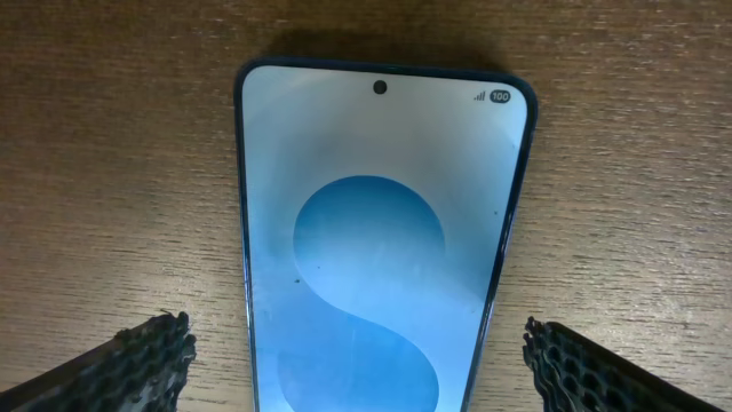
### you need to point at the phone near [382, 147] - up or down in your camera picture? Use a full sentence.
Going by the hand-eye camera, the hand must shift toward the phone up.

### Estimate how much forward motion is left before the fingertips draw even with the phone. Use a full sentence.
In the pointing direction, the distance still to close between the jaws and the phone is 1.0 inches.

### How far should you strafe to line up with the phone? Use a full sentence.
Taken left-right from the claw, the phone is located 0.2 inches right.

